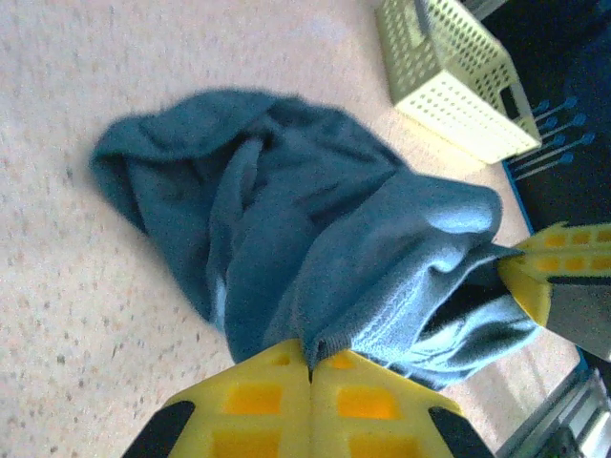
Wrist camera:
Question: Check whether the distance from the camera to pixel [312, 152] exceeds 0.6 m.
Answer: nope

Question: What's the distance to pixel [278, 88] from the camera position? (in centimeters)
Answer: 36.4

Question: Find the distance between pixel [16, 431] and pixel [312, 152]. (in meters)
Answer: 0.223

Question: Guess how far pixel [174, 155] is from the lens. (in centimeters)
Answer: 24.3

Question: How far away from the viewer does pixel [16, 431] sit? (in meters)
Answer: 0.167

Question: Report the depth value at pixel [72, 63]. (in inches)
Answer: 9.5

